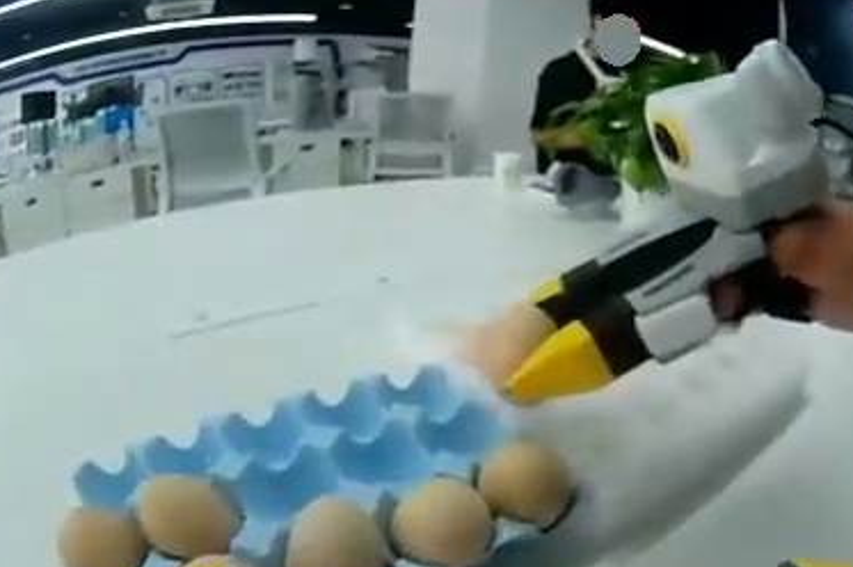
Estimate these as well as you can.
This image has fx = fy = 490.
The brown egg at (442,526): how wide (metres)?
Just about 0.040 metres.
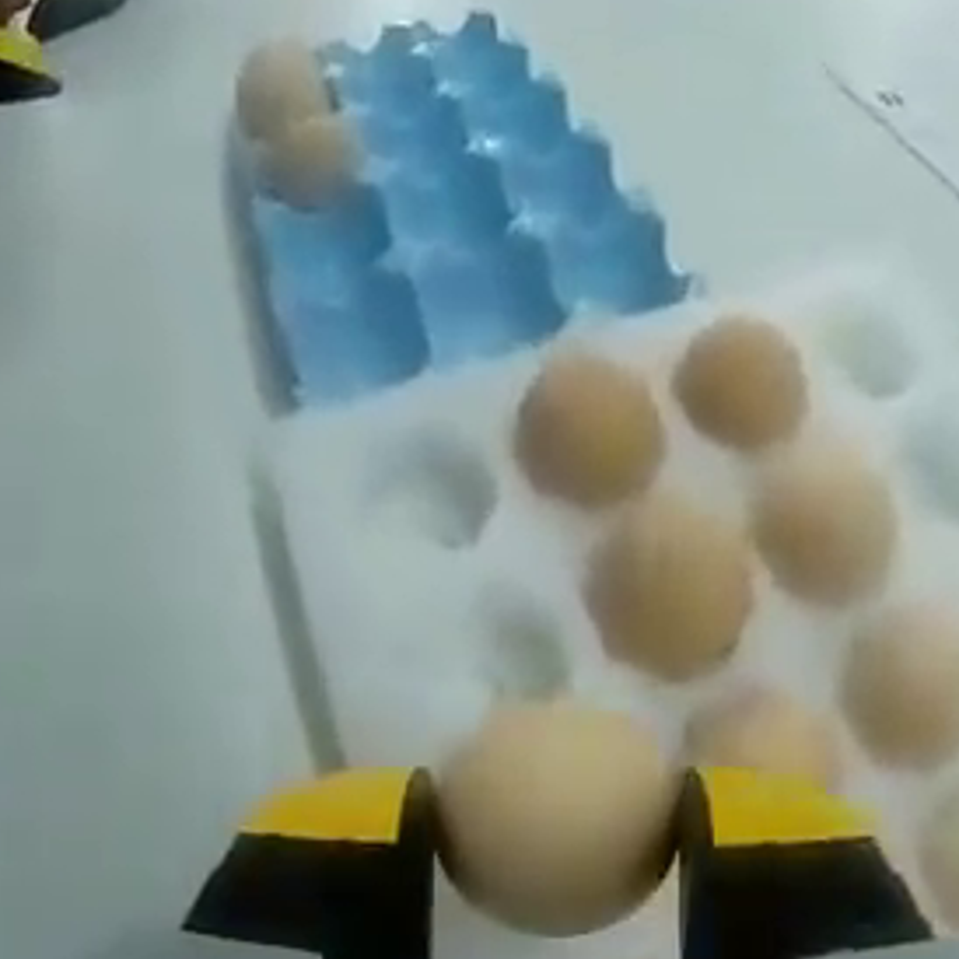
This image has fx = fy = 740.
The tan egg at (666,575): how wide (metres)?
Just about 0.044 metres.
